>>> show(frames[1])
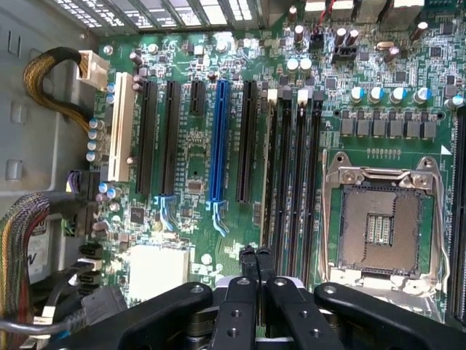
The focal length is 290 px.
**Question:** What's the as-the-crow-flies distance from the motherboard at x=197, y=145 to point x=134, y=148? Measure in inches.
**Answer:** About 2.1 inches.

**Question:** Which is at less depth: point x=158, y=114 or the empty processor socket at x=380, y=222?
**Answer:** The empty processor socket at x=380, y=222, it seems.

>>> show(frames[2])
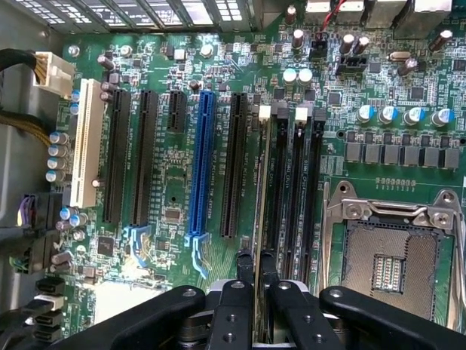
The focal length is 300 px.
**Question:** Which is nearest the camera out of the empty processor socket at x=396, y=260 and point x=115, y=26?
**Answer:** The empty processor socket at x=396, y=260 is closer to the camera.

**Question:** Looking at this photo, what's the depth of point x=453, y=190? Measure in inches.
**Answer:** I'd say 6.6 inches.

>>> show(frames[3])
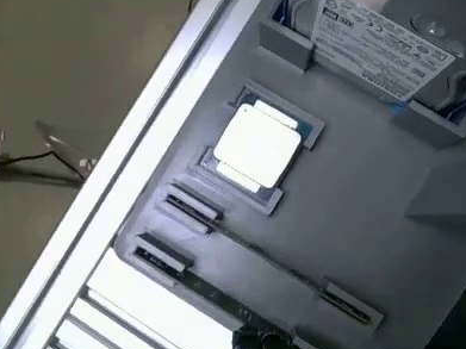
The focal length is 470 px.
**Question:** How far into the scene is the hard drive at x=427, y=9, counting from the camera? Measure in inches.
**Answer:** I'd say 6.9 inches.

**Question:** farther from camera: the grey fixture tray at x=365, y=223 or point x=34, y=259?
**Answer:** I think point x=34, y=259.

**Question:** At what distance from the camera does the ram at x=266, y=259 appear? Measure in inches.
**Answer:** 10.6 inches.

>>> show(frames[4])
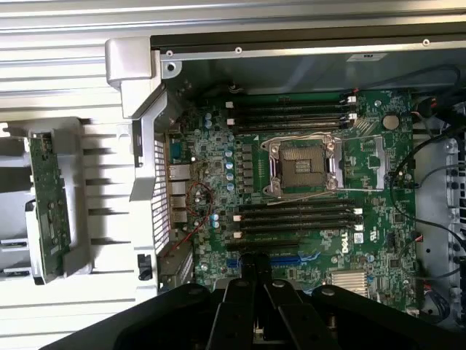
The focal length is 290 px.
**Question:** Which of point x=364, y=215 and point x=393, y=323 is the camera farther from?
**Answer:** That would be point x=364, y=215.

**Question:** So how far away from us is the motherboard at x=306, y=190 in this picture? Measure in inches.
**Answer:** About 14.1 inches from the camera.

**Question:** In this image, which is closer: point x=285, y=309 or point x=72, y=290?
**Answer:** Point x=285, y=309 is closer to the camera.

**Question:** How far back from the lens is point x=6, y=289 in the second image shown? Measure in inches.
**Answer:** I'd estimate 7.8 inches.

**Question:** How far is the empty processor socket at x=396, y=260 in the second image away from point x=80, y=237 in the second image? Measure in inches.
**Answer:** 8.1 inches or so.

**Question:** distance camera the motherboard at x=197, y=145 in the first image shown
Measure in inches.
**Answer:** Around 8.9 inches.

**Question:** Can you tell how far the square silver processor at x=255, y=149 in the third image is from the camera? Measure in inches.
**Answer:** It's about 11.0 inches away.

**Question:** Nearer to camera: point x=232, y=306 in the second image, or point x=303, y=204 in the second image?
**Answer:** The closer one is point x=232, y=306 in the second image.

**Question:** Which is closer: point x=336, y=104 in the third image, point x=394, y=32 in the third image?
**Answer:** Going with point x=394, y=32 in the third image.

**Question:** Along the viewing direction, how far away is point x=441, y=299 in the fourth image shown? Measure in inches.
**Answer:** Roughly 14.2 inches from the viewpoint.

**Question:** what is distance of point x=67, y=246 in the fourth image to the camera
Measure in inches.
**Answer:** Depth: 13.8 inches.

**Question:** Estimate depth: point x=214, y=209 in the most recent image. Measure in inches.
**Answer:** The camera is 14.2 inches from point x=214, y=209 in the most recent image.

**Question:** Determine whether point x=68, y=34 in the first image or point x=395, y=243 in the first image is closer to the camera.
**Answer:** That would be point x=395, y=243 in the first image.

